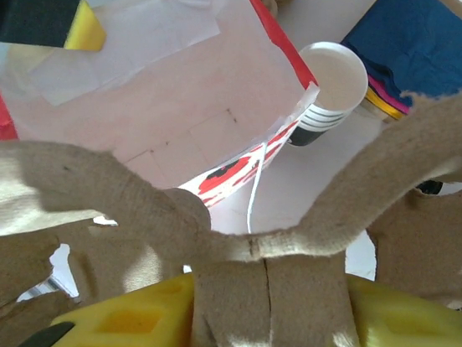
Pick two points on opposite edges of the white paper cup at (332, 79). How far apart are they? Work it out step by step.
True size ≈ 10.2 cm
Opposite edges: (326, 131), (337, 44)
Size in the image = √((337 − 326)² + (131 − 44)²) = 88 px
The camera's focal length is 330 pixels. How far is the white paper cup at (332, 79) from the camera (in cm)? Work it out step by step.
Distance from the camera = focal length × true size ÷ size in the image = 330 × 10.2 ÷ 88 = 38.2 cm
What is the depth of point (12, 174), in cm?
6.1
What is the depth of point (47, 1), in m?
0.199
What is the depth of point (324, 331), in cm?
6.0
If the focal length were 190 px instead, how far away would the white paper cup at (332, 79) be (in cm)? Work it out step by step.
Distance from the camera = focal length × true size ÷ size in the image = 190 × 10.2 ÷ 88 = 22.0 cm
